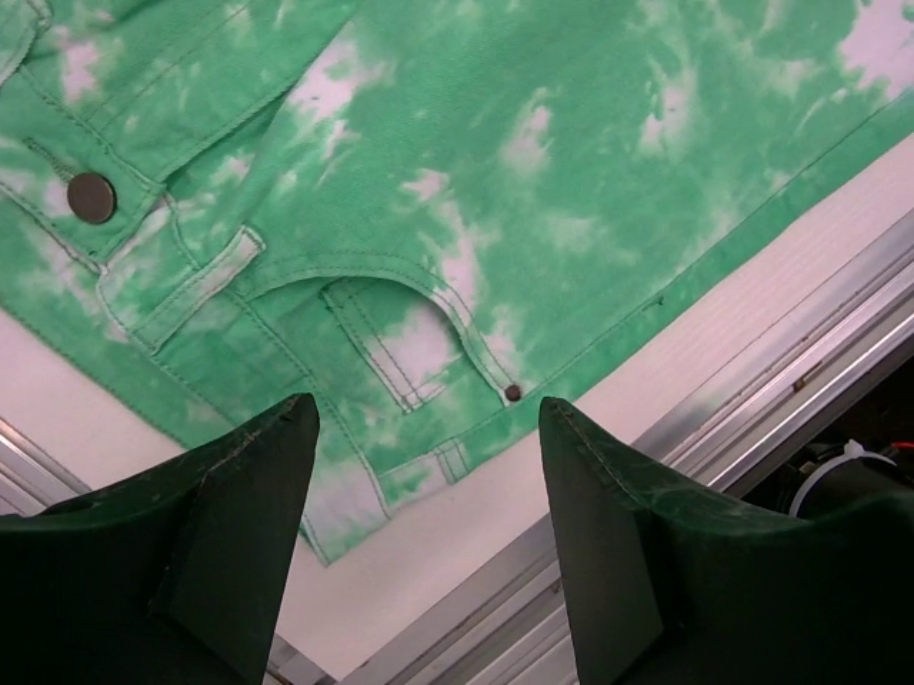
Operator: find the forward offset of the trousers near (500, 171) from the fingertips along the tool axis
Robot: About 10.6 centimetres.
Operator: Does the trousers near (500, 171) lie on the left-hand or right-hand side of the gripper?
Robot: The trousers near (500, 171)? right.
